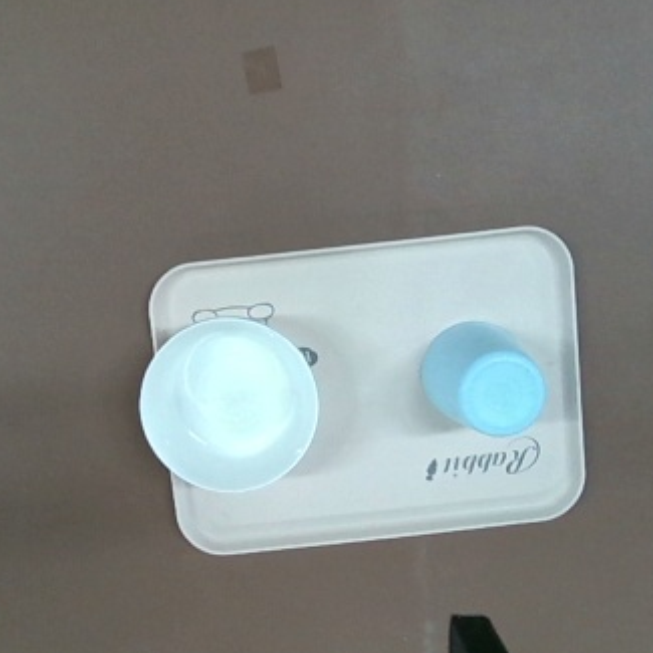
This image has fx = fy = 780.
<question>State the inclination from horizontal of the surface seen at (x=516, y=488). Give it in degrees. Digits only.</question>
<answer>0</answer>
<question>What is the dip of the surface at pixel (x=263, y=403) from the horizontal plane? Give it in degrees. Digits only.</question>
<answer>9</answer>
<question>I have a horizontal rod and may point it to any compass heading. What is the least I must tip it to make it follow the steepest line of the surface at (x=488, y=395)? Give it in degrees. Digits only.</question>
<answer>3</answer>
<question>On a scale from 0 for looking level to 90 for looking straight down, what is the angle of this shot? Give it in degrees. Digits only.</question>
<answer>82</answer>
